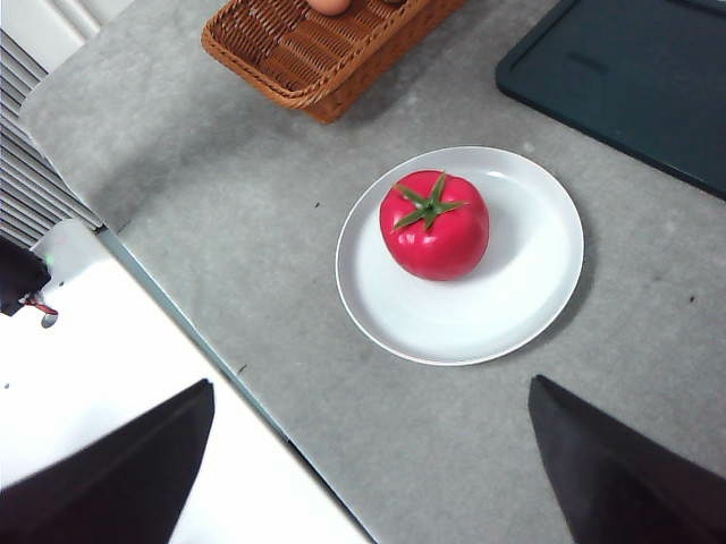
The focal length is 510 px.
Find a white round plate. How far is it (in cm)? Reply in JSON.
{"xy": [470, 320], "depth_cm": 37.1}
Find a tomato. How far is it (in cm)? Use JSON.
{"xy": [435, 214], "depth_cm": 34.5}
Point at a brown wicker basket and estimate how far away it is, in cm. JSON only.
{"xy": [311, 61], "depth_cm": 53.9}
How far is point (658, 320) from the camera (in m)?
0.34
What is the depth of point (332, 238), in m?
0.44
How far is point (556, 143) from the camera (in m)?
0.42
